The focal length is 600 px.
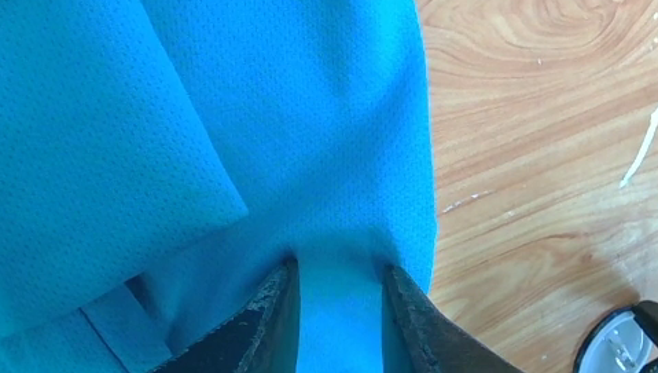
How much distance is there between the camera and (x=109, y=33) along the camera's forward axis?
104 millimetres

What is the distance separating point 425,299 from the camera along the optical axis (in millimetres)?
116

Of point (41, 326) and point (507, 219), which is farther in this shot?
point (507, 219)

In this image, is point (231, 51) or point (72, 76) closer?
point (72, 76)

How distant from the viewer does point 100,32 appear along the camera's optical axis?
0.104 meters

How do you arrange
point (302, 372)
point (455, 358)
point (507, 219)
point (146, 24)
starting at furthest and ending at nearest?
point (507, 219) > point (302, 372) > point (146, 24) > point (455, 358)

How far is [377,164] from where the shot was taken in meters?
0.142

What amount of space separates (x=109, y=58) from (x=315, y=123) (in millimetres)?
48

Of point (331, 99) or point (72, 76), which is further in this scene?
point (331, 99)

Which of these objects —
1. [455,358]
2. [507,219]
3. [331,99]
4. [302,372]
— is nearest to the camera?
[455,358]

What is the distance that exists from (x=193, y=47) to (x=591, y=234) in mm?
153

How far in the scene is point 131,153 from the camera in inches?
4.30

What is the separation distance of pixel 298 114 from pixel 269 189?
18 millimetres

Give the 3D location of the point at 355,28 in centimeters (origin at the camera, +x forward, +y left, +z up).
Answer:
(13.2, -0.6, 3.5)

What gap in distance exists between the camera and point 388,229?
0.146 metres

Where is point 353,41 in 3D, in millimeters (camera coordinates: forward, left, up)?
(132, -6, 32)

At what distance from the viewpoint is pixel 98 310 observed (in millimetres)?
126

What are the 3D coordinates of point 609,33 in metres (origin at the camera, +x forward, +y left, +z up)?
(0.179, -0.085, 0.046)

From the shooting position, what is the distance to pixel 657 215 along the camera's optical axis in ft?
0.723

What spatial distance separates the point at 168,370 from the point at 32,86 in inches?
2.18

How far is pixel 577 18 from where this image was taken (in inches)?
6.75

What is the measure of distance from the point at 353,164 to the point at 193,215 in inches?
1.70

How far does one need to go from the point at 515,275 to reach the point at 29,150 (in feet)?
0.498
